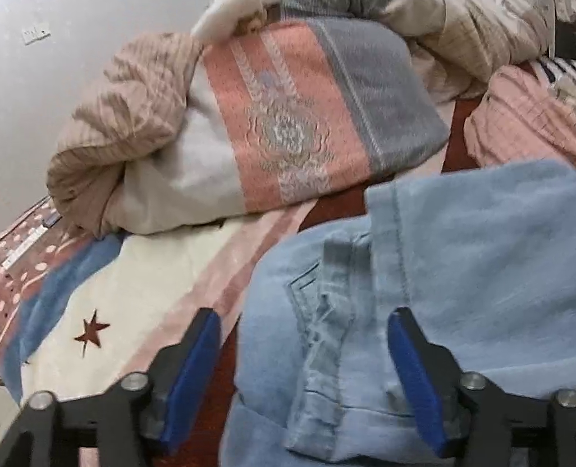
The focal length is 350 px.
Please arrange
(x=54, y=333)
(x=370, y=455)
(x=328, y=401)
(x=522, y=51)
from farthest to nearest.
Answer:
(x=522, y=51), (x=54, y=333), (x=328, y=401), (x=370, y=455)

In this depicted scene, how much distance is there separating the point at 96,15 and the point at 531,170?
2267 millimetres

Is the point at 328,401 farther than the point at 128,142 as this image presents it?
No

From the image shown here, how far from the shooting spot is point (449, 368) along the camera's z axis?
0.259ft

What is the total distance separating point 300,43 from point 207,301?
33.8 centimetres

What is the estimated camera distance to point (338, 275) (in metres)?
0.21

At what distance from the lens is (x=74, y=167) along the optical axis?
365 mm

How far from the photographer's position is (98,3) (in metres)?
1.50

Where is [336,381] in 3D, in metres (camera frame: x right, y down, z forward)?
(0.021, 0.068, 0.145)

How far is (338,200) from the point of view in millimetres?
389

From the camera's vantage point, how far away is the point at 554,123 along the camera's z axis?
33.5cm

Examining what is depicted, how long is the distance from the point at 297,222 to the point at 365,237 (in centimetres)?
17.6

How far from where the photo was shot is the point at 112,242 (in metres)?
0.40

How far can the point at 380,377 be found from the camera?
0.480 ft

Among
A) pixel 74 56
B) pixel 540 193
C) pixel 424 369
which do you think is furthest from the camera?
pixel 74 56

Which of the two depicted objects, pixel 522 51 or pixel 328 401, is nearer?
pixel 328 401

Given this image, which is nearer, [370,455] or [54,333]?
[370,455]

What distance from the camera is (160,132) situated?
0.36 metres

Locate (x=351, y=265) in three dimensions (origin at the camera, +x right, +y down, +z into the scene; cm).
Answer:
(3.8, 2.0, 20.7)

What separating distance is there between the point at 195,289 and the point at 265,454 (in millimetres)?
228

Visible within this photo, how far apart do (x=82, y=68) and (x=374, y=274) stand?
2079 millimetres

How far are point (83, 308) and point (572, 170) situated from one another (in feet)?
1.52

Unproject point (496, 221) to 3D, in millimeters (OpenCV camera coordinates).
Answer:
(124, -6, 178)
